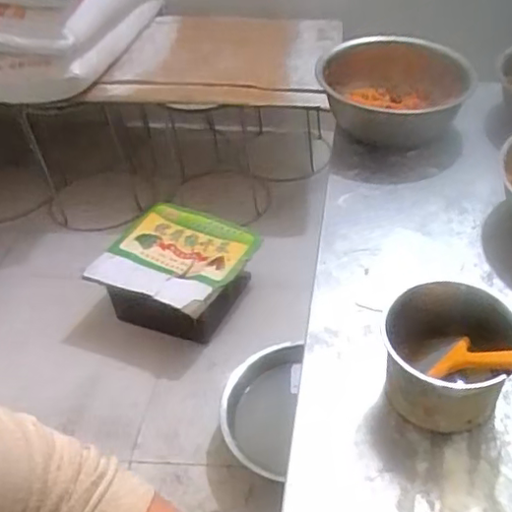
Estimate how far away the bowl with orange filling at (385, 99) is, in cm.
100.2
